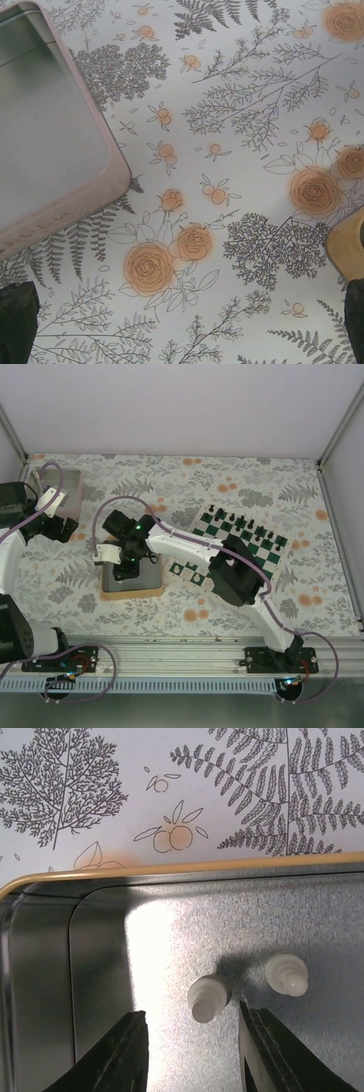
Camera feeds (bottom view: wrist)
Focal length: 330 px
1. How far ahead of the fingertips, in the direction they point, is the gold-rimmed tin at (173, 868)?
It's 1.2 centimeters.
